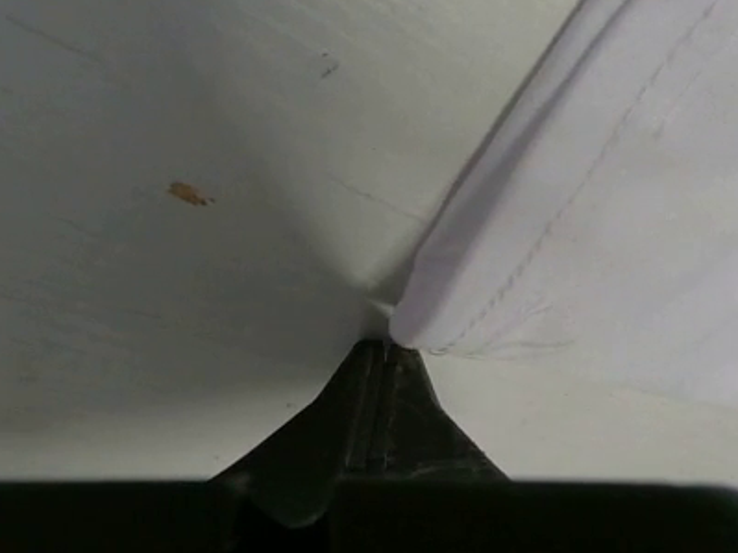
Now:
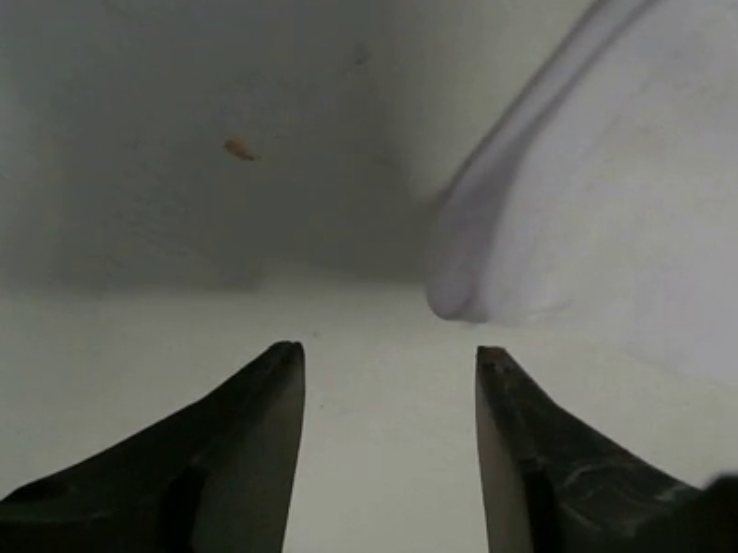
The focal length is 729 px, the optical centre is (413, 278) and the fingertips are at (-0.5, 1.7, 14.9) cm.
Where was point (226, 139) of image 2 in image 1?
[170, 183]
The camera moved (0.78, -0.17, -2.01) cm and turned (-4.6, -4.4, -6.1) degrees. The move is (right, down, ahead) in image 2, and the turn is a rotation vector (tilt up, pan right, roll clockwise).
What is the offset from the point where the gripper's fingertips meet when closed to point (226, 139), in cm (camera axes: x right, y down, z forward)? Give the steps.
Same point in image 1: (170, 183)
Lens distortion: small
Corrected for the turn = (170, 183) rotated by (4.6, 4.4, 6.1) degrees = (242, 103)
Parallax in y = 103 - 139 = -36 px
Pixels from centre = 103 - 278 = -175 px
Depth = (focal length · move down - pixels from centre · move ahead) / parallax = (729 · (-0.17) - (-175) · (-2.01)) / (-36) = (-123.93 - 351.75) / (-36) = -475.68 / (-36) = 13.2 cm
Right of the camera = (x - centre x) · depth / focal length = (226 - 413) · 13.2 / 729 = -3.4 cm
Down from the camera = (y - centre y) · depth / focal length = (139 - 278) · 13.2 / 729 = -2.5 cm
From the fingertips = (right, down, depth) - fingertips = (-3.4, -2.5, 13.2) - (-0.5, 1.7, 14.9) = (-2.9, -4.2, -1.7) cm
Between the fingers? no
